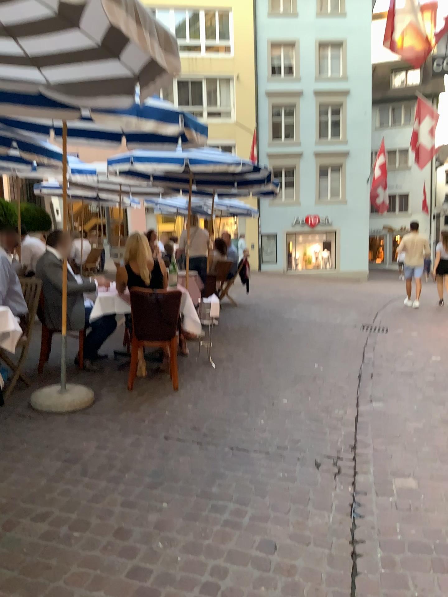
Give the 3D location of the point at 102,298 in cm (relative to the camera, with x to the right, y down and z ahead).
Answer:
(-107, 6, 444)

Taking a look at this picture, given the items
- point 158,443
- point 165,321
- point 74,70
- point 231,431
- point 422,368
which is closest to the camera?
point 74,70

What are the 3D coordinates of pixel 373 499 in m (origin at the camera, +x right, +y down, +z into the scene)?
(0.74, 1.02, 2.45)

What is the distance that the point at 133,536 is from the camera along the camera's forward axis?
7.00 ft

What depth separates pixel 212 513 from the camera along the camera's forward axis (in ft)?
7.59

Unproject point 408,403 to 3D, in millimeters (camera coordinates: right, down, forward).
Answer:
(1367, 823, 3676)

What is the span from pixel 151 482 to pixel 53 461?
60 centimetres

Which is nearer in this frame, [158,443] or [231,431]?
[158,443]

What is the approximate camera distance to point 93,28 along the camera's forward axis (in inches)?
84.7

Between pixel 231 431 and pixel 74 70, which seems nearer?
pixel 74 70

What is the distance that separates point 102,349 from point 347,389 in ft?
7.24

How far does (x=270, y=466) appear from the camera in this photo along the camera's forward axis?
109 inches

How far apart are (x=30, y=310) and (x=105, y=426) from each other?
1461 millimetres

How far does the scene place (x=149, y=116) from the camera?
2877 millimetres

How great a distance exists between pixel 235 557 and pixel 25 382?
103 inches

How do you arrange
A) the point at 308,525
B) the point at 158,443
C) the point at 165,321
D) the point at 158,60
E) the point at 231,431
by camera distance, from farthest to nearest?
the point at 165,321
the point at 231,431
the point at 158,443
the point at 308,525
the point at 158,60

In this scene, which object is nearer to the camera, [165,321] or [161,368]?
[165,321]

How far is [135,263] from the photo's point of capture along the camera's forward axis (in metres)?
4.15

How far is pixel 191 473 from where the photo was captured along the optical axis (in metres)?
2.67

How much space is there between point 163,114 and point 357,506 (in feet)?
7.66

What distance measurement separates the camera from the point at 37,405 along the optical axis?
3.43m

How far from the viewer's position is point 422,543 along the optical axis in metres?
2.11

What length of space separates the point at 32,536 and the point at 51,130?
3.19 meters
